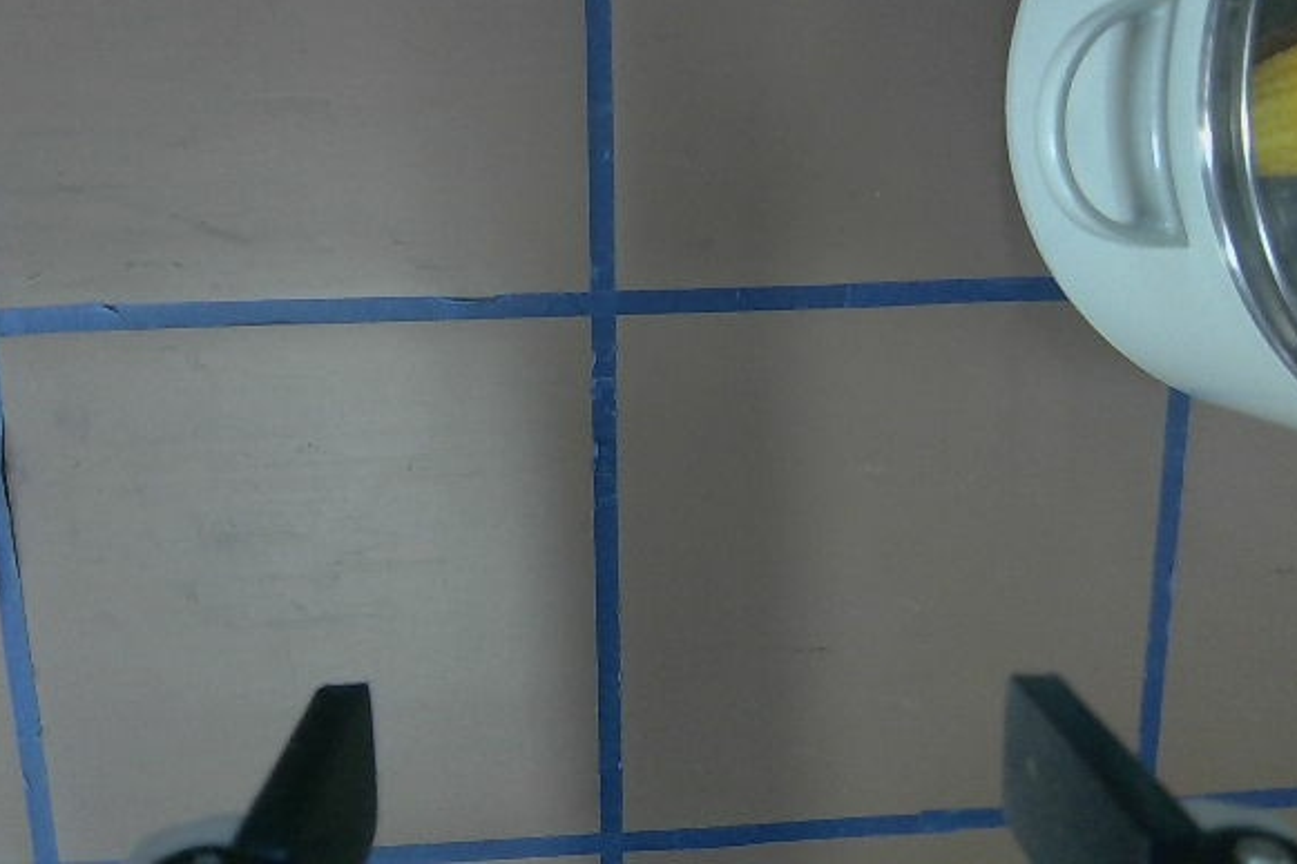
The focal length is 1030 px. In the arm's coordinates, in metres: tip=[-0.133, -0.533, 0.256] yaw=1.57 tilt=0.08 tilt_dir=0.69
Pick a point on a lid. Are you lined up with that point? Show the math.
Lid: pixel (1271, 226)
Going straight down, the gripper lands at: (598, 370)
Error right in the picture ≈ 0.178 m
Error up in the picture ≈ 0.064 m
Picture right, in the arm's axes = (cos(yaw), sin(yaw)) = (cos(1.57), sin(1.57)) = (0.001, 1.000)
Picture up, in the arm's axes = (-sin(yaw), cos(yaw)) = (-1.000, 0.001)
Move = error right · picture right + error up · picture up = 0.178 · (0.001, 1.000) + 0.064 · (-1.000, 0.001) = (-0.064, 0.178) m
New position = tip + move = (-0.133, -0.533) + (-0.064, 0.178) = (-0.197, -0.355) m
Length of the move = √((-0.064)² + 0.178²) = 0.189 m
Lined up (within 0.02 m)? 0.189 ≥ 0.02, so no
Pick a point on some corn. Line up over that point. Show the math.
Corn: pixel (1275, 148)
Going straight down, the gripper lands at: (598, 370)
Error right in the picture ≈ 0.214 m
Error up in the picture ≈ 0.085 m
Picture right, in the arm's axes = (cos(yaw), sin(yaw)) = (cos(1.57), sin(1.57)) = (0.001, 1.000)
Picture up, in the arm's axes = (-sin(yaw), cos(yaw)) = (-1.000, 0.001)
Move = error right · picture right + error up · picture up = 0.214 · (0.001, 1.000) + 0.085 · (-1.000, 0.001) = (-0.085, 0.214) m
New position = tip + move = (-0.133, -0.533) + (-0.085, 0.214) = (-0.218, -0.319) m
Length of the move = √((-0.085)² + 0.214²) = 0.230 m
Already lined up (within 0.02 m)? 0.230 ≥ 0.02, so no
